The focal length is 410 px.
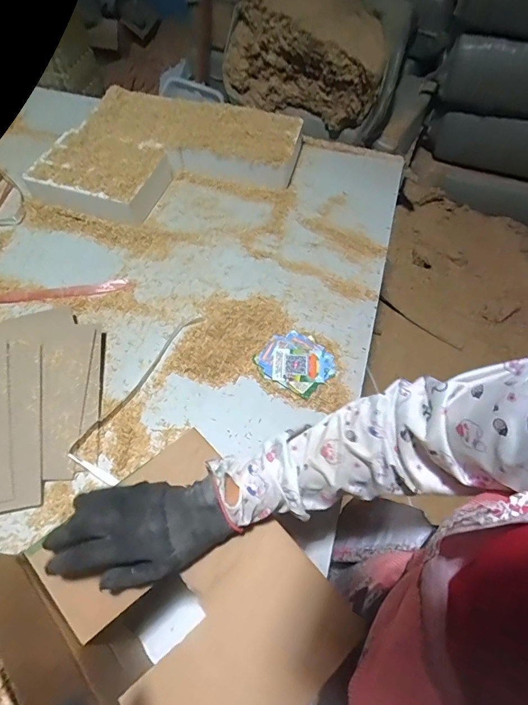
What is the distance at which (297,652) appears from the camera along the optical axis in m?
0.337

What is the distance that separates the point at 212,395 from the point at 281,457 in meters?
0.316

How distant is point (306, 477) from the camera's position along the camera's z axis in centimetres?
35.7

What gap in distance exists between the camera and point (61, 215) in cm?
86.3

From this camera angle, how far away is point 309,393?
0.654 metres

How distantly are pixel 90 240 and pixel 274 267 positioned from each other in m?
0.383

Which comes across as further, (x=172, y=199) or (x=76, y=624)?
(x=172, y=199)

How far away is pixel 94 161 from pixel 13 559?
0.793 meters

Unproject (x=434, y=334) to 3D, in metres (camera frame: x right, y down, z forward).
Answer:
(0.672, -0.072, 1.617)

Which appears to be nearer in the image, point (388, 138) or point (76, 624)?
point (76, 624)

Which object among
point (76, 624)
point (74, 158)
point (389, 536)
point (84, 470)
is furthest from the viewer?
point (74, 158)

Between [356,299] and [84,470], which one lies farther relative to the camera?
[356,299]

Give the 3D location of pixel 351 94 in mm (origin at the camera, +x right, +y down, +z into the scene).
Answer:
(319, -940, 1498)

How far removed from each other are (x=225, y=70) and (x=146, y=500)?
191.0 cm

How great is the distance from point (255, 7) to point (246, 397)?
1700 mm

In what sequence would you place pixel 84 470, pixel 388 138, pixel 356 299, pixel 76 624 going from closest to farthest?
pixel 76 624 < pixel 84 470 < pixel 356 299 < pixel 388 138

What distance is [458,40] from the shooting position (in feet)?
5.466

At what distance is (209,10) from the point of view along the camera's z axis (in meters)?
2.178

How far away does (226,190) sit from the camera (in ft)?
3.066

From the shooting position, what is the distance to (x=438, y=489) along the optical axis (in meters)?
0.335

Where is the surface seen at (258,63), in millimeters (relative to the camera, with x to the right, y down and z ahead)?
(-24, -1180, 1676)

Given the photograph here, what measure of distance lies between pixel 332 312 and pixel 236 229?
28.5cm

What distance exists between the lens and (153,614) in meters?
0.507
